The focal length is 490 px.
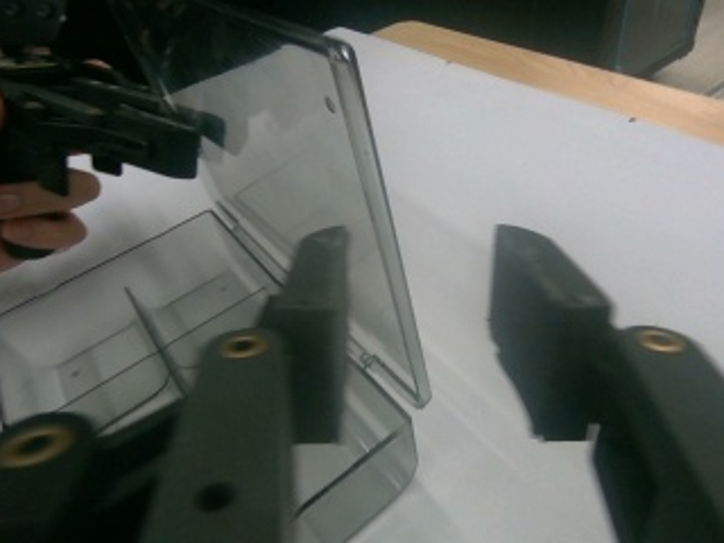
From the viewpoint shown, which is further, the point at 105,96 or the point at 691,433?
the point at 105,96

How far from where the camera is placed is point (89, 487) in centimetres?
5.7

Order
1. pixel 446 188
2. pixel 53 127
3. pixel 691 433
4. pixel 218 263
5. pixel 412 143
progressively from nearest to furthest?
pixel 691 433
pixel 53 127
pixel 218 263
pixel 446 188
pixel 412 143

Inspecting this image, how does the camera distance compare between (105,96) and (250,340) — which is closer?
(250,340)

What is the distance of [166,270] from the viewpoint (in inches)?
11.45

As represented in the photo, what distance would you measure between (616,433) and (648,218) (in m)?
0.260

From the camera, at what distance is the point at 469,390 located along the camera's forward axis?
22.2cm

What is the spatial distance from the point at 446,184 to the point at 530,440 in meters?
0.193

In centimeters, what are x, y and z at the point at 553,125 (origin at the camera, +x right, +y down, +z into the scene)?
(14.8, -11.3, 37.3)

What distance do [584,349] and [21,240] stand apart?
0.954ft

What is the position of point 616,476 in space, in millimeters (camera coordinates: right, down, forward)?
(35, 28, 66)

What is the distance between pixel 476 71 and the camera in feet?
1.541

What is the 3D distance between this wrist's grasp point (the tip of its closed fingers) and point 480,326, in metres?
0.144

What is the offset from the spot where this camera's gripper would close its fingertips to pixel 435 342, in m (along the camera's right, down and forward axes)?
(0.022, 0.029, 0.132)

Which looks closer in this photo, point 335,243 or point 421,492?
point 335,243

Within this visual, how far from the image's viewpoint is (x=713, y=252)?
254 millimetres

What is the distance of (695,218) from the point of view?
0.275 metres

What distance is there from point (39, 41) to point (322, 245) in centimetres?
25.8

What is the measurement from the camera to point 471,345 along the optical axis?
0.240m

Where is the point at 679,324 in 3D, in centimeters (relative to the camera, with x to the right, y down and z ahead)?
(15.2, 2.5, 22.6)

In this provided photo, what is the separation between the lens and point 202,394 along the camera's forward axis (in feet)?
0.206

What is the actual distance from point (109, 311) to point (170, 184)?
0.150 meters

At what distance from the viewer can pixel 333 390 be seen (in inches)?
3.14

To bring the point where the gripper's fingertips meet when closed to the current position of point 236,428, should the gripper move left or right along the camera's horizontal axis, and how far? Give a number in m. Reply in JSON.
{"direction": "left", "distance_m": 0.029}

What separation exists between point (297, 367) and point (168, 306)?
24.1 centimetres

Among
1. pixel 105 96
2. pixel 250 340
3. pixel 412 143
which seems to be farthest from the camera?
pixel 412 143

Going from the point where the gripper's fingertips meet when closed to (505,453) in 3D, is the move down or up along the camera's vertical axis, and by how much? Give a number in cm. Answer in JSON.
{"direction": "down", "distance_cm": 6.8}
